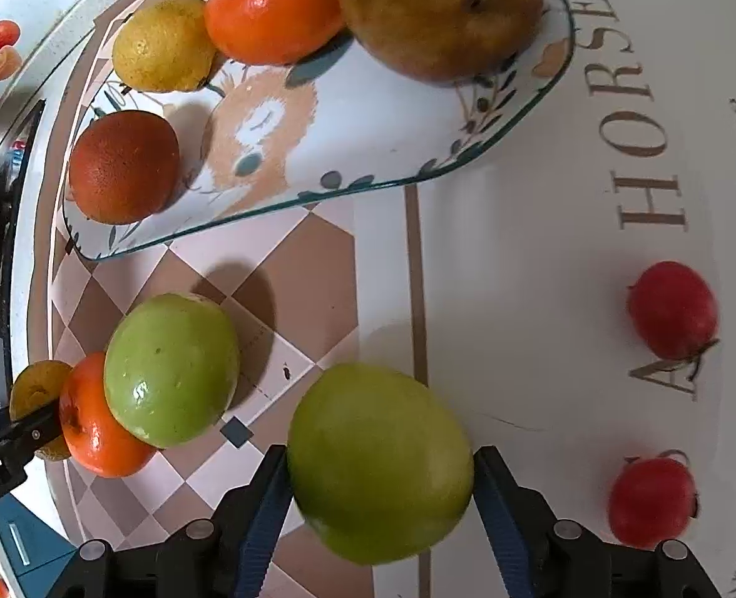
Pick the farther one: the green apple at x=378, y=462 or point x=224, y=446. point x=224, y=446
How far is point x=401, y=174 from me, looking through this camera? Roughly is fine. 111 mm
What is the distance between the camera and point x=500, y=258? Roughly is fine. 125 mm
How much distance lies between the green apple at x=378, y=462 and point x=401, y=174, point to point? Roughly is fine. 80 mm
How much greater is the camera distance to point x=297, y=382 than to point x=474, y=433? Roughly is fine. 24 mm
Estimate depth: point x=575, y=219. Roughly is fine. 117 mm
